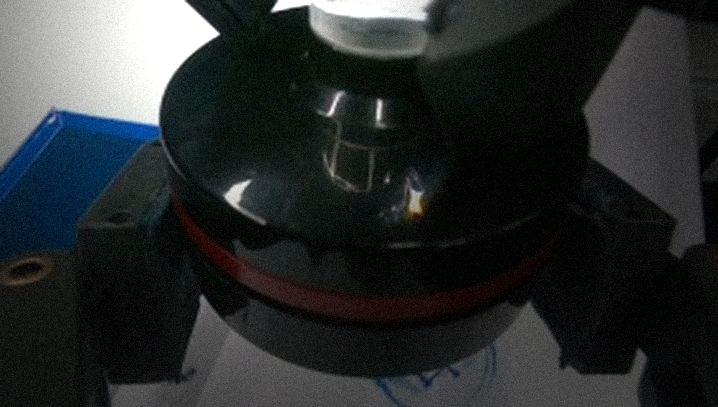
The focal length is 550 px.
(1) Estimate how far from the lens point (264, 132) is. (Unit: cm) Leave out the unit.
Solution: 8.1
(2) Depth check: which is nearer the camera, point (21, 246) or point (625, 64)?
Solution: point (21, 246)
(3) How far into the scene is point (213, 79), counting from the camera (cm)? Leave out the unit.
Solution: 9.0
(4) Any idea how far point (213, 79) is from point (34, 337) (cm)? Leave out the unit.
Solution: 4.9
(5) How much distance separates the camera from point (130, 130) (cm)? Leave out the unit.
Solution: 23.4
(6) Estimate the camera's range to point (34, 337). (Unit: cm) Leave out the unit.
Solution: 5.9
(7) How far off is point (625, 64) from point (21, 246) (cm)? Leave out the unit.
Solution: 27.2
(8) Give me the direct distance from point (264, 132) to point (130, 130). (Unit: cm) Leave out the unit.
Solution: 17.8
